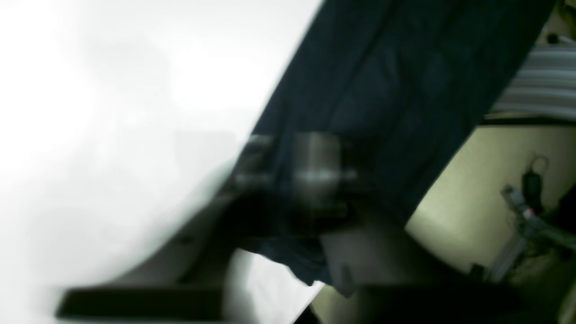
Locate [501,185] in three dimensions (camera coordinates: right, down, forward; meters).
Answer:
(1.225, 0.120, 1.418)

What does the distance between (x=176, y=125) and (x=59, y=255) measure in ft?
0.531

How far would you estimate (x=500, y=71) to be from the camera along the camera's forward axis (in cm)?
22.8

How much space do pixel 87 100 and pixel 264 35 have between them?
146 millimetres

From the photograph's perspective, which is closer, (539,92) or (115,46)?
(115,46)

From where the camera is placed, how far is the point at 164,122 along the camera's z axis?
0.669 feet

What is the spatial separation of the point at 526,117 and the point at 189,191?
0.386 m

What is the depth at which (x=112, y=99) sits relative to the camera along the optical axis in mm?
190

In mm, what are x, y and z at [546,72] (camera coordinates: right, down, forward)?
(272, -99, 257)

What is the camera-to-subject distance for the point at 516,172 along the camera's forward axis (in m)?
1.409

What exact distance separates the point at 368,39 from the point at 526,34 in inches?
7.02

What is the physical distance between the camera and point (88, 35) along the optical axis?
0.569 ft

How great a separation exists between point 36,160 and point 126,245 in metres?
0.099

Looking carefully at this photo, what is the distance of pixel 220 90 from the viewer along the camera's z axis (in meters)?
0.205

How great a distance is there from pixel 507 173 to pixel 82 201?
1.862 meters

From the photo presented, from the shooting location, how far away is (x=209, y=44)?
19.2 centimetres

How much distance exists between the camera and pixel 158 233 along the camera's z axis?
23.2 centimetres

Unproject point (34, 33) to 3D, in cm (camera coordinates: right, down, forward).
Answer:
(-18.0, -9.2, 16.6)

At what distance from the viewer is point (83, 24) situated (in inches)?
6.71
